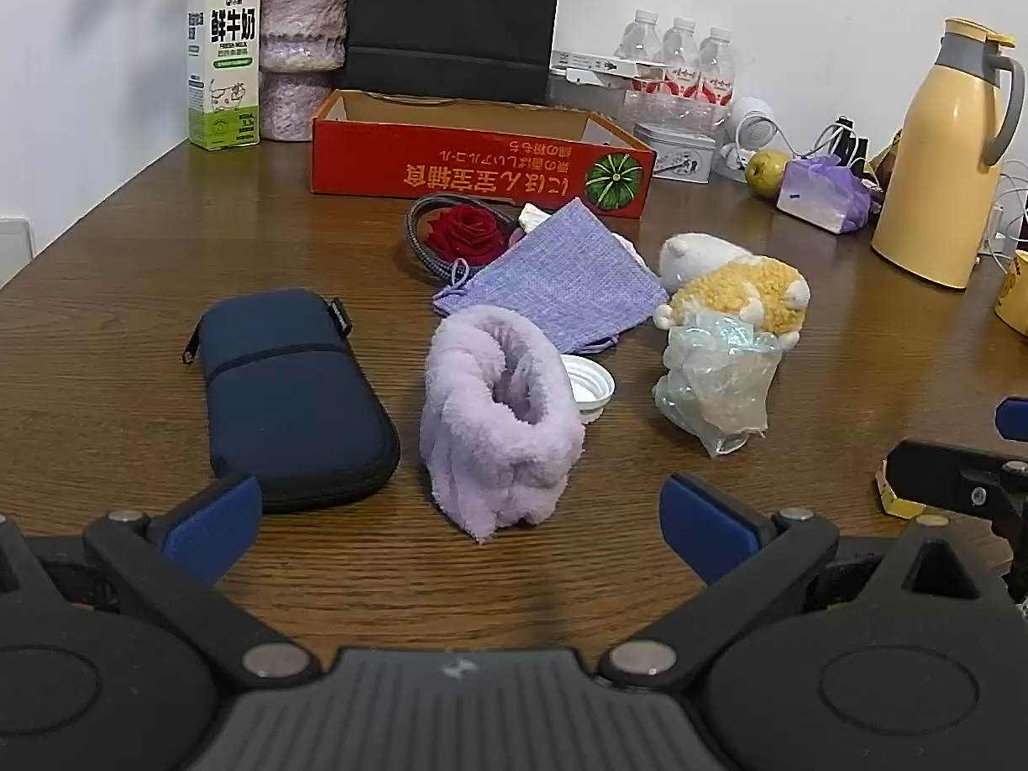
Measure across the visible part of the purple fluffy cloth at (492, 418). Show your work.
True size: about 6.2 cm
Opposite edges: (420, 441), (572, 395)
Size in the image = sqrt((572 - 420)^2 + (441 - 395)^2) = 159 px
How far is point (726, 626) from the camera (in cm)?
6.5
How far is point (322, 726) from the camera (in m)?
0.049
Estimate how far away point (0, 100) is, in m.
0.770
